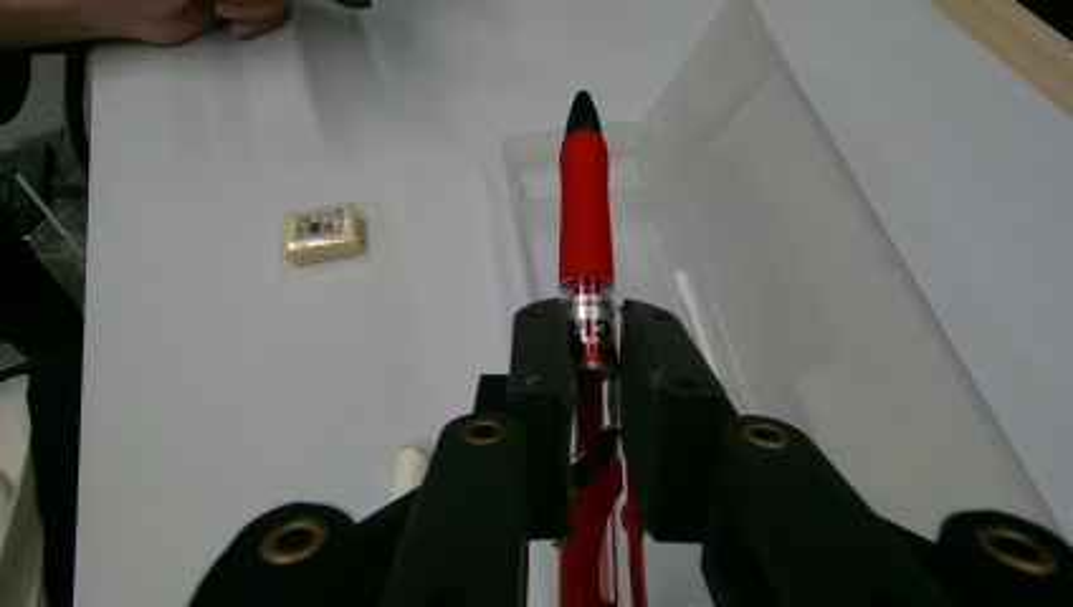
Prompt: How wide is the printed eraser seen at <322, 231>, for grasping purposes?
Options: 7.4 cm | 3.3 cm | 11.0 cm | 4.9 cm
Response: 3.3 cm

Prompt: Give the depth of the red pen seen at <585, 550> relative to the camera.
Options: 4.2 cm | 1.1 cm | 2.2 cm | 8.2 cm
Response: 8.2 cm

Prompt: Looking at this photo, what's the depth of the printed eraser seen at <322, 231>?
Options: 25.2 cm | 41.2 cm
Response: 25.2 cm

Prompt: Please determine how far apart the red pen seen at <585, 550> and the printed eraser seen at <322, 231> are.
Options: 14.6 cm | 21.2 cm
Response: 21.2 cm

